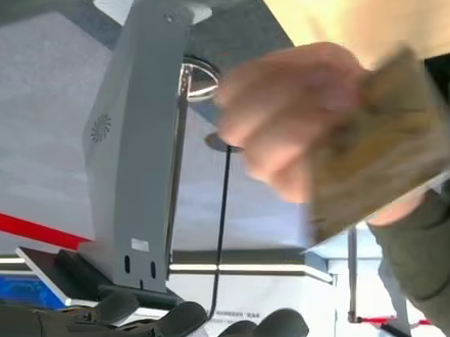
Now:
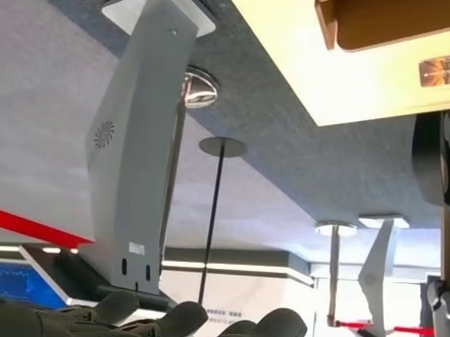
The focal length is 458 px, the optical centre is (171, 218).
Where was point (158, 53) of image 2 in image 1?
[153, 41]
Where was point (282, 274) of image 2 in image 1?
[298, 272]
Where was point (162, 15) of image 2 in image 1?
[155, 2]
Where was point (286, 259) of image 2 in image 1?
[302, 256]
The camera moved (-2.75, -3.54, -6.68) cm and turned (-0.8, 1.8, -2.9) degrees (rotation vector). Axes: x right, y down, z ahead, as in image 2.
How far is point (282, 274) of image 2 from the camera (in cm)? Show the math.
In image 1: (298, 272)
Lens distortion: small
Corrected for the turn = (298, 272) rotated by (0.8, -1.8, 2.9) degrees = (280, 271)
Parallax in y = 271 - 274 = -3 px, too small to triangulate
Estimated depth ≈ 409.5 cm
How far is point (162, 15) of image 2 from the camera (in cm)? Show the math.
In image 1: (155, 2)
Lens distortion: small
Corrected for the turn = (155, 2) rotated by (0.8, -1.8, 2.9) degrees = (152, -7)
Parallax in y = -7 - 15 = -22 px
Pixels from centre = -7 - 218 = -225 px
Depth = (focal length * move down - pixels from centre * move ahead) / parallax = (458 * (-3.54) - (-225) * (-6.68)) / (-22) = (-1621.32 - 1503) / (-22) = -3124.32 / (-22) = 142.0 cm
